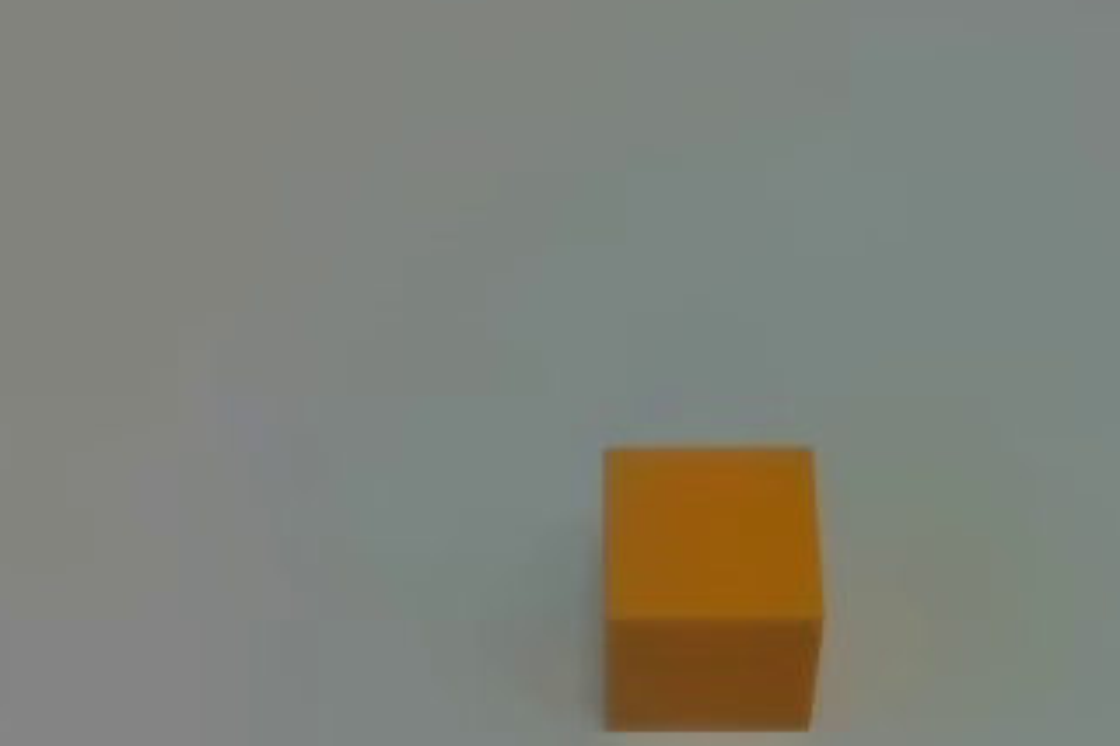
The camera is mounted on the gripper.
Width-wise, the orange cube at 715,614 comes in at 3.8 centimetres.
